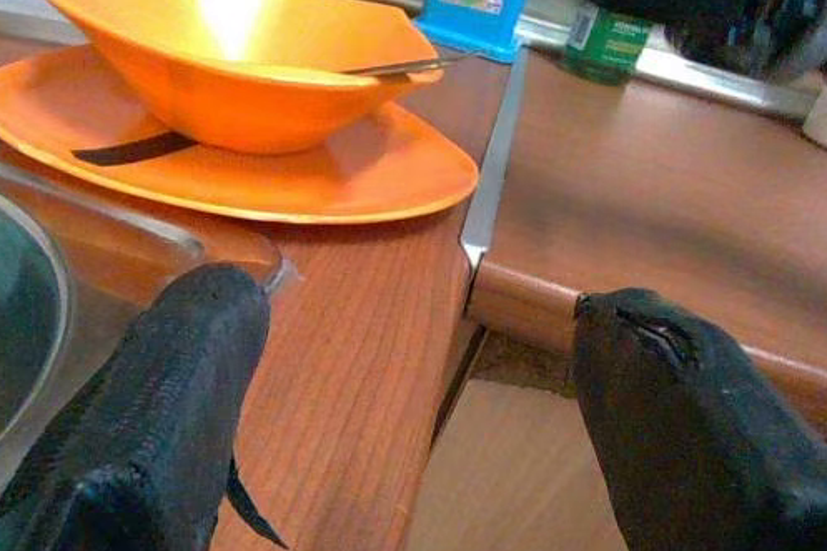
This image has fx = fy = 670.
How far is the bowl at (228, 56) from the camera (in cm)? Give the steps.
Real span ≈ 13.3 cm
Edges: (63, 14), (391, 98)
Span in pixels = √((391 − 63)² + (98 − 14)²) = 339 px
Distance = focal length × real span ÷ span in pixels = 670 × 13.3 ÷ 339 = 26.3 cm
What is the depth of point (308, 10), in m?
0.393
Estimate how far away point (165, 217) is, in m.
0.259
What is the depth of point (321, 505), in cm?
17.5
